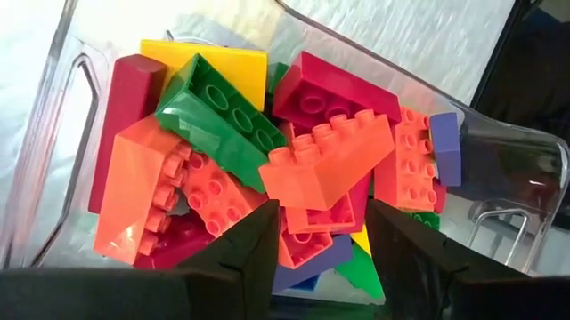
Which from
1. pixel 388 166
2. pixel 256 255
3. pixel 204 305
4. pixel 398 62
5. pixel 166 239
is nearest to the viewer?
pixel 204 305

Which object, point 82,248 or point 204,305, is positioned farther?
point 82,248

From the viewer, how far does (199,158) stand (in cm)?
14.3

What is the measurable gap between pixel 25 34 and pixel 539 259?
2.581 feet

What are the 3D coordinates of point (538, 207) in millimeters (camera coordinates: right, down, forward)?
(160, 29, 182)

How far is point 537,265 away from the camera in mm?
555

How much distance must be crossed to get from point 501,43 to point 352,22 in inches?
6.61

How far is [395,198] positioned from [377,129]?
47mm

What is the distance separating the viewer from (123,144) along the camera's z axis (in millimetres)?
109

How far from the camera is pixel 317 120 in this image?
0.159m

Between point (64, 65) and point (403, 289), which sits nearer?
point (403, 289)

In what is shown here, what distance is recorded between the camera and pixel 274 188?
125mm

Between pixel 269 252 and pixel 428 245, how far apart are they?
0.141ft

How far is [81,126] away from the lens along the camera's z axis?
173mm

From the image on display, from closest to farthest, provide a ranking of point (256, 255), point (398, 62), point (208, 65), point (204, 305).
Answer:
point (204, 305)
point (256, 255)
point (208, 65)
point (398, 62)

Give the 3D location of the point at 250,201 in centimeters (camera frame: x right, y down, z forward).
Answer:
(-1.9, 2.0, 14.6)

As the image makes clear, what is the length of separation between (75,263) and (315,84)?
0.637 ft

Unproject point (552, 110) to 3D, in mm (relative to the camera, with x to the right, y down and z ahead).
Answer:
(515, -100, 554)

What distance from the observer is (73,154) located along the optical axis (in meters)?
0.175

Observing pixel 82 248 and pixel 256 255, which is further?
pixel 82 248

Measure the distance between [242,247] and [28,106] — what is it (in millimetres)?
173

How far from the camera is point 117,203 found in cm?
12.0

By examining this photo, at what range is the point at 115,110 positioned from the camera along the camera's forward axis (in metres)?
0.118
